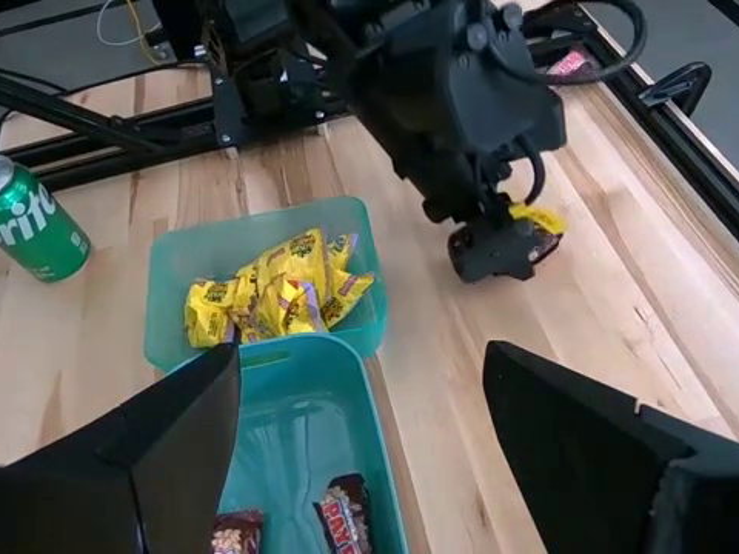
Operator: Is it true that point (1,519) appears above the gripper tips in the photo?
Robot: no
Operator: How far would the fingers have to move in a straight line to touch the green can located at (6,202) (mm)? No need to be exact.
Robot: 420 millimetres
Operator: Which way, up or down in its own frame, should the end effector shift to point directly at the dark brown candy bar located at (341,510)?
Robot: down
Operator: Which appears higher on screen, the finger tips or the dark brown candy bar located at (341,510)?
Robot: the finger tips
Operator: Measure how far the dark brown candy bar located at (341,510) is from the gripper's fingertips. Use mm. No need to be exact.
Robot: 268 millimetres
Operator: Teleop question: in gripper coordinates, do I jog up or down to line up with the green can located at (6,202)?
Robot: down
